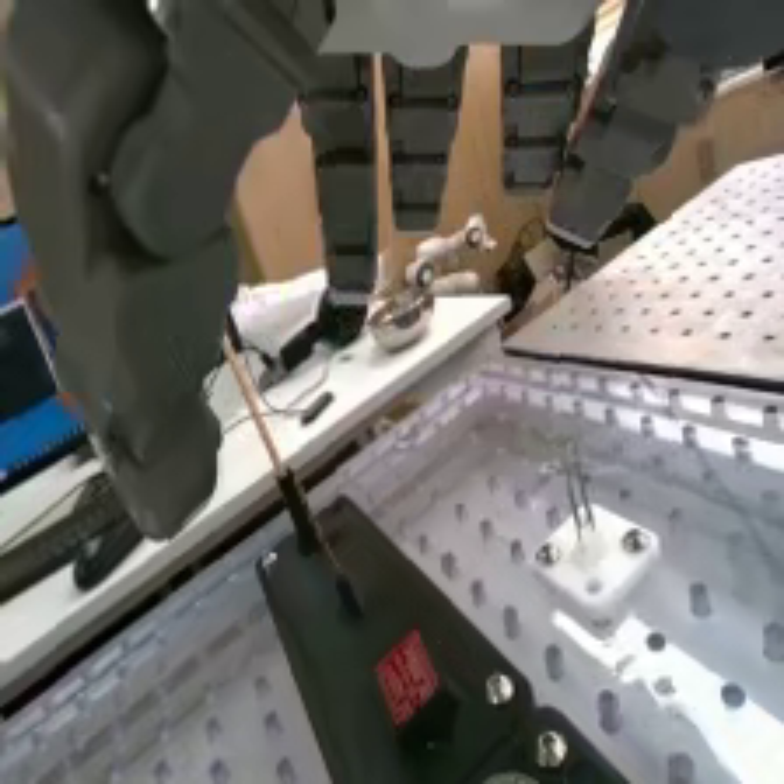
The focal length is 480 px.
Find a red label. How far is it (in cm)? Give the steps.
Position in the image: (407, 677)
Edges: (383, 687), (432, 668)
Apparent size = √((432 - 383)² + (687 - 668)²) = 53 px
Physical size ≈ 1.8 cm
Distance = focal length × physical size / apparent size = 480 × 1.8 / 53 = 16.3 cm
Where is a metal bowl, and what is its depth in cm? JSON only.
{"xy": [400, 320], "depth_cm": 80.0}
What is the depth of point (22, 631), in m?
0.57
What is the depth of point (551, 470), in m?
0.27
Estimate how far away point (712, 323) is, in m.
0.32
